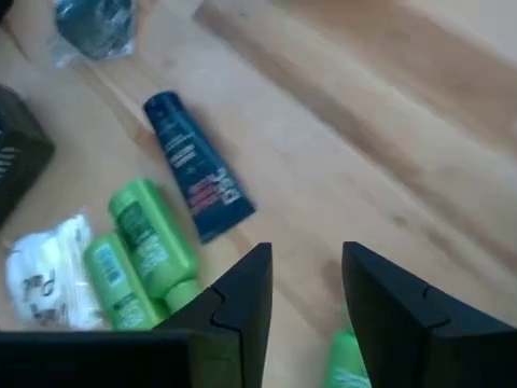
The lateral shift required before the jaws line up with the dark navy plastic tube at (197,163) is 6.5 cm left.
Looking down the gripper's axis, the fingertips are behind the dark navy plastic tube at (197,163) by 12.7 cm.
